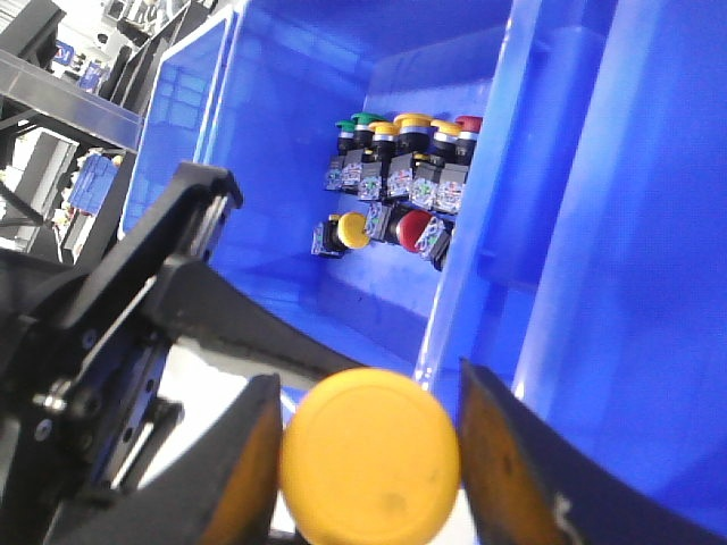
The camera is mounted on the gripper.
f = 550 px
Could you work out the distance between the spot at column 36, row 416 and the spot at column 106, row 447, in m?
0.027 meters
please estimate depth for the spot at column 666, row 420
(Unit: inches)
7.4 inches
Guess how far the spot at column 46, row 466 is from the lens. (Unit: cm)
14.3 centimeters
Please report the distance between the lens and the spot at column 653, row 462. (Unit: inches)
7.4 inches
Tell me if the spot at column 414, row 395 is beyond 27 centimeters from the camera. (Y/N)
N
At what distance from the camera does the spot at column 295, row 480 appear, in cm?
10.0 centimeters
